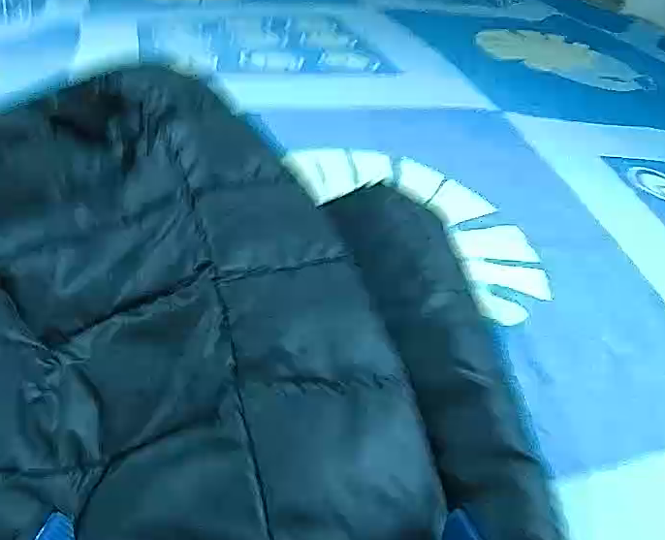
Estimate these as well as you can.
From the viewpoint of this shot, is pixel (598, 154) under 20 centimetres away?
no
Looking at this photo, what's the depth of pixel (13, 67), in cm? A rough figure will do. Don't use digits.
thirty-eight centimetres
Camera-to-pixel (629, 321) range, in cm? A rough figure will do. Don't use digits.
twenty-two centimetres
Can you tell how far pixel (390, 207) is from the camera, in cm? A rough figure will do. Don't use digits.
nineteen centimetres
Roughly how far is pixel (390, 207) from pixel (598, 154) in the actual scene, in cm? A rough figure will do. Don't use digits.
twenty centimetres
